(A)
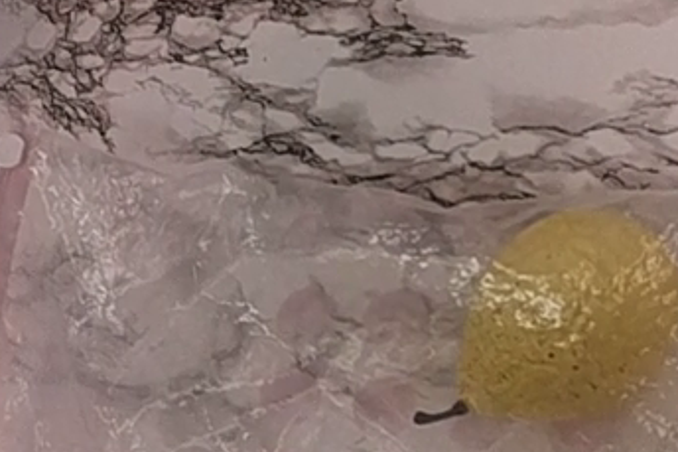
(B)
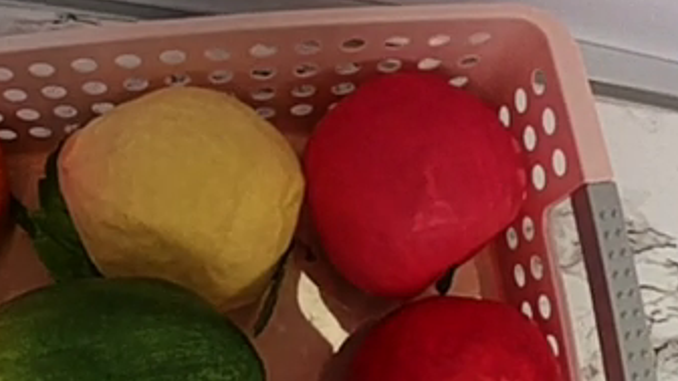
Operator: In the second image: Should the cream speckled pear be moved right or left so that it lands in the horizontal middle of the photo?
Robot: Right.
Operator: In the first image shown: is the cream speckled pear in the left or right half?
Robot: Right.
